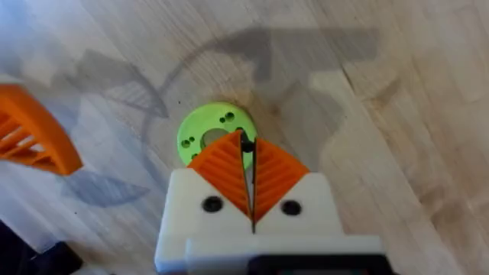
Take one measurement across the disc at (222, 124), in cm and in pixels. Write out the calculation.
True size ≈ 8.1 cm
Edge pixels: (177, 141), (247, 115)
Size in pixels = √((247 − 177)² + (141 − 115)²) = 75 px
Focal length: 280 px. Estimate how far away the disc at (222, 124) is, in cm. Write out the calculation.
Distance = focal length × true size / size in pixels = 280 × 8.1 / 75 = 30.2 cm
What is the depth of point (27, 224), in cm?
35.6
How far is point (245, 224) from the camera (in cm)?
13.0
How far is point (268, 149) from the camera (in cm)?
17.9
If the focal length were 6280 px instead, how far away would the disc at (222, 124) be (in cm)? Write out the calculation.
Distance = focal length × true size / size in pixels = 6280 × 8.1 / 75 = 678.2 cm
